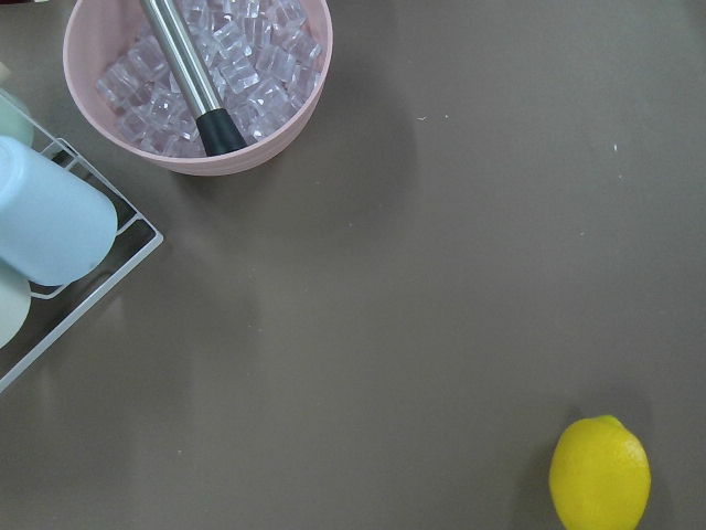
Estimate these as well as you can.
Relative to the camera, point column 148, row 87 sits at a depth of 42.3 cm.
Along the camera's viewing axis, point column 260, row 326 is 42.7 cm out.
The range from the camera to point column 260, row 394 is 41.4 cm.
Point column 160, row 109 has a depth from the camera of 41.9 cm.
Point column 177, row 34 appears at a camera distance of 38.0 cm.
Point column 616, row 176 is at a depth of 46.3 cm.
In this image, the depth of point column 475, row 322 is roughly 43.0 cm.
